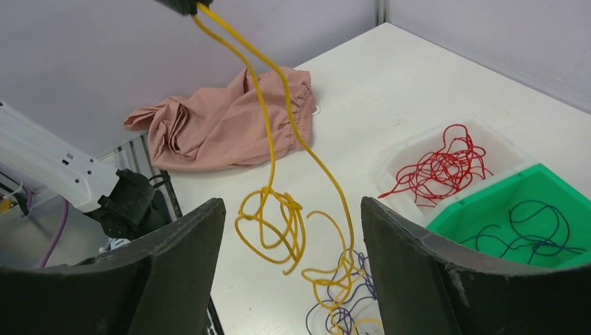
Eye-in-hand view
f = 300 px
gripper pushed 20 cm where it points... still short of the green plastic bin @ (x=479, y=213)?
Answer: No.
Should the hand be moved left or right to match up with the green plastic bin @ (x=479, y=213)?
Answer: right
